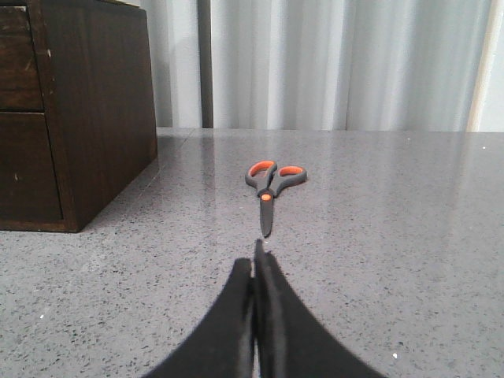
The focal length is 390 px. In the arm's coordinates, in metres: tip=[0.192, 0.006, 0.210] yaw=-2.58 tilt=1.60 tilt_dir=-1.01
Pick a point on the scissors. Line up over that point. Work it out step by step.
Scissors: at (270, 191)
Where the gripper would land: below the image
Gap right in the image ≈ 0.015 m
Gap up in the image ≈ 0.320 m
Image right, in the arm's axes = (cos(yaw), sin(yaw)) = (cos(-2.58), sin(-2.58)) = (-0.846, -0.533)
Image up, in the arm's axes = (-sin(yaw), cos(yaw)) = (0.533, -0.846)
Move = gap right × image right + gap up × image up = 0.015 × (-0.846, -0.533) + 0.320 × (0.533, -0.846) = (0.158, -0.279) m
Target = tip + move = (0.192, 0.006) + (0.158, -0.279) = (0.350, -0.273) m
Length of the move = √(0.158² + (-0.279)²) = 0.321 m
Lined up before the move (within 0.02 m)? 0.321 ≥ 0.02, so no
